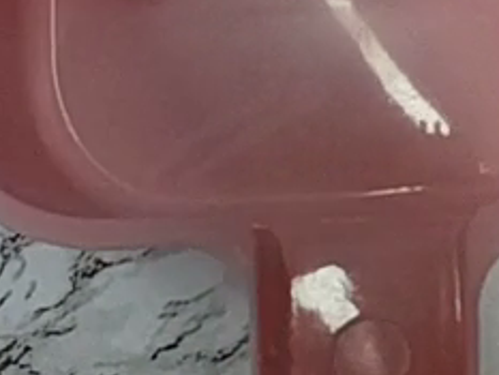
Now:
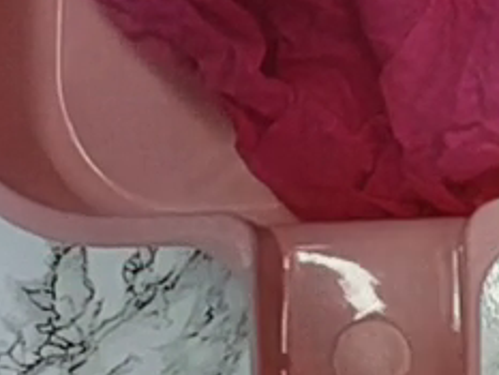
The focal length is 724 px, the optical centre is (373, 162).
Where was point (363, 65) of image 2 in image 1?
moved
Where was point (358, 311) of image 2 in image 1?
moved
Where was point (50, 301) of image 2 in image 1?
hidden
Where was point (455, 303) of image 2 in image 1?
moved
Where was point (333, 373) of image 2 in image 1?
moved
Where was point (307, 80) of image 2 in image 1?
moved
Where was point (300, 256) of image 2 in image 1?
moved
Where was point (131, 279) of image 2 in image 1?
hidden
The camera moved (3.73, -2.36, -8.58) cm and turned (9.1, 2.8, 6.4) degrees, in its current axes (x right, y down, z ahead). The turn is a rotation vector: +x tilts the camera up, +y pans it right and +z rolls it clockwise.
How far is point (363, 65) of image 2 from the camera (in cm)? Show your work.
Same point in image 1: it moved, so can't triangulate
Estimated depth ≈ 8.4 cm
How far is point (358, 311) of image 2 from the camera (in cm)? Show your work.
Same point in image 1: it moved, so can't triangulate
Estimated depth ≈ 8.2 cm
